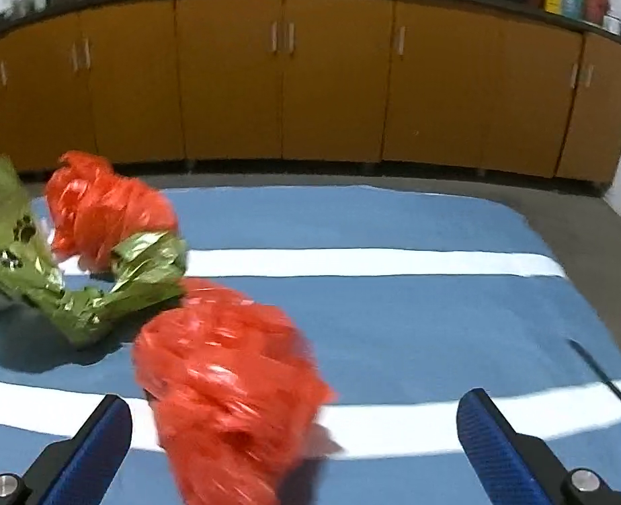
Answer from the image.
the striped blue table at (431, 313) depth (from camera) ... 240 mm
